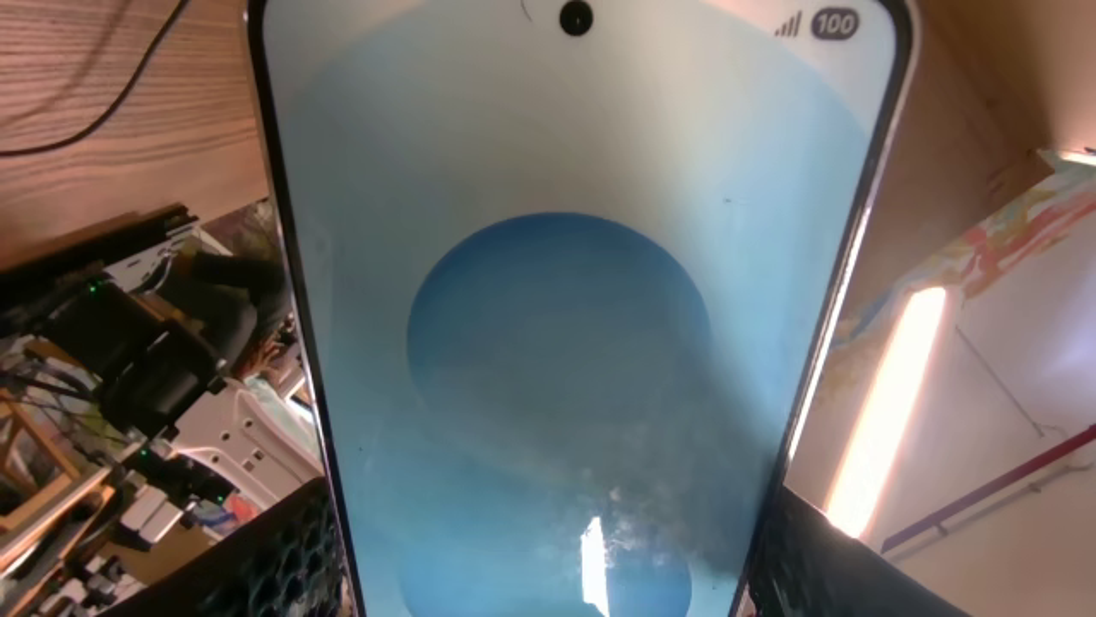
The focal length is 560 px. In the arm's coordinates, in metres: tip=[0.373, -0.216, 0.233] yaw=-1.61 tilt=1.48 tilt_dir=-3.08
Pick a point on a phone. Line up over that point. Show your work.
Phone: at (572, 170)
Spot straight below the gripper: (543, 506)
Error right in the picture ≈ 0.044 m
Error up in the picture ≈ 0.013 m
Picture right, in the arm's axes = (cos(yaw), sin(yaw)) = (cos(-1.61), sin(-1.61)) = (-0.039, -0.999)
Picture up, in the arm's axes = (-sin(yaw), cos(yaw)) = (0.999, -0.039)
Move = error right × picture right + error up × picture up = 0.044 × (-0.039, -0.999) + 0.013 × (0.999, -0.039) = (0.011, -0.044) m
New position = tip + move = (0.373, -0.216) + (0.011, -0.044) = (0.384, -0.260) m
Length of the move = √(0.011² + (-0.044)²) = 0.045 m
Lined up to begin with (within 0.02 m)? 0.045 ≥ 0.02, so no
